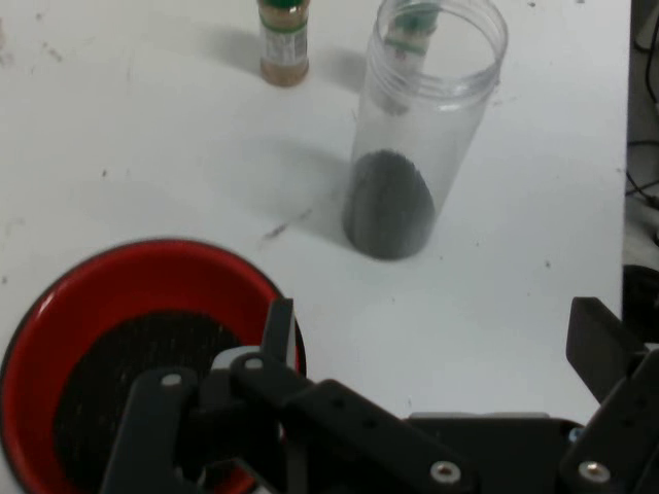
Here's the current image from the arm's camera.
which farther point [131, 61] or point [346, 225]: Point [131, 61]
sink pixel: No sink in this image
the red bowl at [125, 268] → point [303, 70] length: 0.219 m
